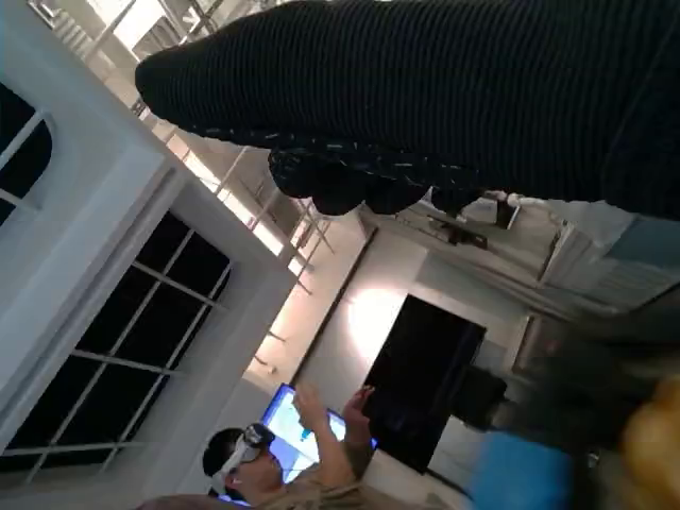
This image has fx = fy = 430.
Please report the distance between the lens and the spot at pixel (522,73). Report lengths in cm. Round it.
Roughly 6 centimeters
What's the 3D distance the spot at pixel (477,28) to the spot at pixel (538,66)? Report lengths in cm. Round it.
Roughly 1 centimeter
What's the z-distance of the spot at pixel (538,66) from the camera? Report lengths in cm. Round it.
Roughly 6 centimeters
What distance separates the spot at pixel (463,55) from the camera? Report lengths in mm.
Roughly 60 millimeters
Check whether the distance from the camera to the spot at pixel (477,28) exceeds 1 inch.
Yes
